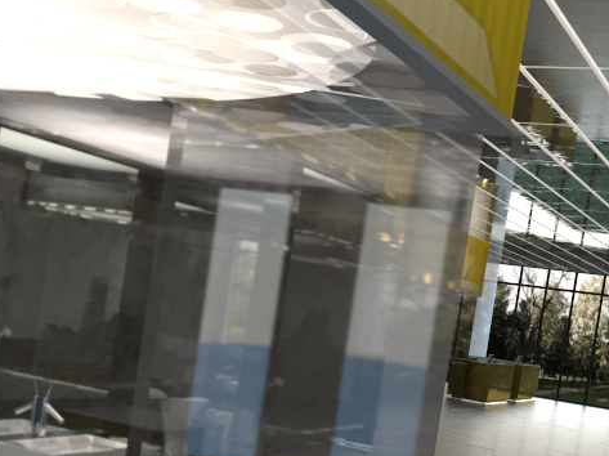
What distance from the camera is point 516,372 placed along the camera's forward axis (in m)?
46.4

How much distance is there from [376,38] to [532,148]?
50.5 feet

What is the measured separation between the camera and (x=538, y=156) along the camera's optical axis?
20646 mm

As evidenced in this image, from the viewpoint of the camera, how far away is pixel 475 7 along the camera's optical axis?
5.97 meters

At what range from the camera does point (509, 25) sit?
6.60 meters

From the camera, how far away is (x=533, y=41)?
12818mm

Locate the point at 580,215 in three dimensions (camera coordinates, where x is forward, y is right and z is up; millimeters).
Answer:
(29177, 6905, 220)

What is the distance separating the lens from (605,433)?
3591 cm

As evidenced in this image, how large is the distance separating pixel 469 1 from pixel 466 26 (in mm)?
120

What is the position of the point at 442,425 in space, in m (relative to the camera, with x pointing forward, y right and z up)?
(29.76, 3.66, -5.33)

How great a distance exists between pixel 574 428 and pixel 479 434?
840 cm

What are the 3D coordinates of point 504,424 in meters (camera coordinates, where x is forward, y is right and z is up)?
(33.35, 5.89, -5.90)

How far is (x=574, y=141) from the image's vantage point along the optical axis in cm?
1865

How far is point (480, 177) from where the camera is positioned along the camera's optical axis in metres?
24.3

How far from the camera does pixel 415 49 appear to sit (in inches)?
200

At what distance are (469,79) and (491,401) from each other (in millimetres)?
38089
